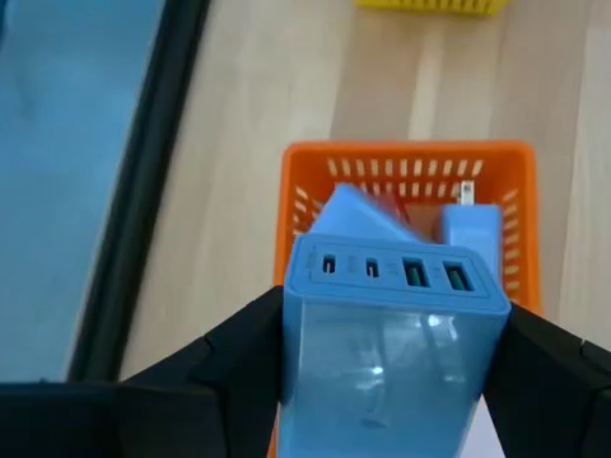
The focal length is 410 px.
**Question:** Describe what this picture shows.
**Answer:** A dark gripper holds a blue block with port-like slots above a slotted orange basket containing more objects, on a light wood-grain surface, with part of a yellow item at the top and a blue area beyond a black strip on the left.

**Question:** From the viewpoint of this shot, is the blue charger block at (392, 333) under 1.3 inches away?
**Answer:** No.

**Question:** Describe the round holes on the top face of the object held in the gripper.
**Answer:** The holes on the top face of the held object are rectangular slots, not round.

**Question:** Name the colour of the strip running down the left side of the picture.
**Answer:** The strip is black.

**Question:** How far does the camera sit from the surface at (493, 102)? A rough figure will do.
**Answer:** 9 inches.

